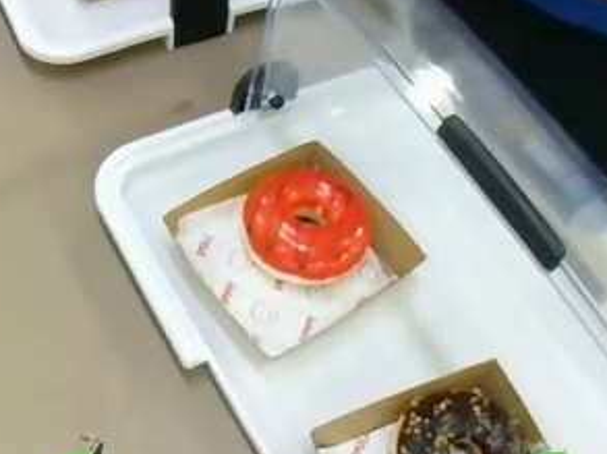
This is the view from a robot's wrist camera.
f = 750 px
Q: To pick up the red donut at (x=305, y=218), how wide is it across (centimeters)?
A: 8.7 cm
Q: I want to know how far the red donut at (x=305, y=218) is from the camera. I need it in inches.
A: 20.6 in
